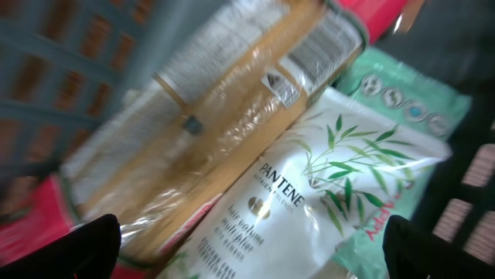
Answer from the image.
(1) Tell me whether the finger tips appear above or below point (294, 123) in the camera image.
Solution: The finger tips appear below point (294, 123) in the camera image.
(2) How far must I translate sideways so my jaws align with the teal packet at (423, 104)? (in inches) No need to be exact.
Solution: It comes to 4 in to the right.
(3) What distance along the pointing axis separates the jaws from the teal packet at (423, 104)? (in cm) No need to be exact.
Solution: The teal packet at (423, 104) is 8 cm ahead.
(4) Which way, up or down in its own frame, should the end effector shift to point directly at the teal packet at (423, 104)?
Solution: Move up.
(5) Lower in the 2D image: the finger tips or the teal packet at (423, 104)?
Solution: The finger tips are lower in the 2D image.
